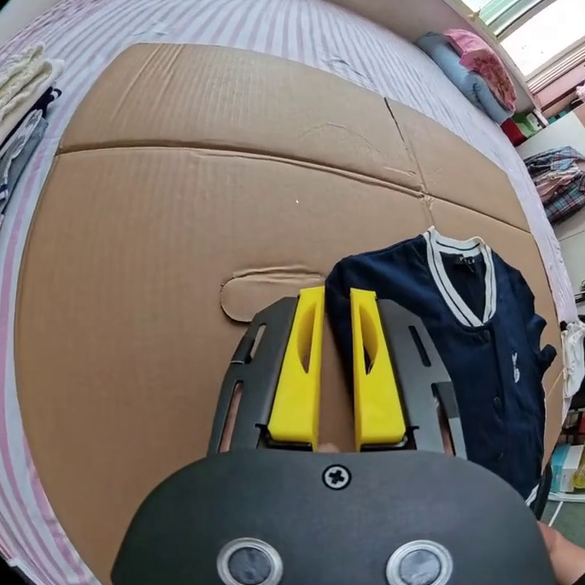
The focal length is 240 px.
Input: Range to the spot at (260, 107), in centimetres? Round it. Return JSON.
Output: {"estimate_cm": 33}
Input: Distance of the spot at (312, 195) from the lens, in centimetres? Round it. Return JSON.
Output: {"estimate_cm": 32}
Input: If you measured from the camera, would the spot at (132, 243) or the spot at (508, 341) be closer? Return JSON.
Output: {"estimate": "spot at (132, 243)"}
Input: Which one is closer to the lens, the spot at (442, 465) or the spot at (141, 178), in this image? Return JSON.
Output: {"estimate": "spot at (442, 465)"}
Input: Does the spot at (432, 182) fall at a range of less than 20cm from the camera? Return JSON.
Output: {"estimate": false}
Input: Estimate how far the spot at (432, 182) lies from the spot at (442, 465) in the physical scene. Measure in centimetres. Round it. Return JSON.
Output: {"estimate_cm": 58}
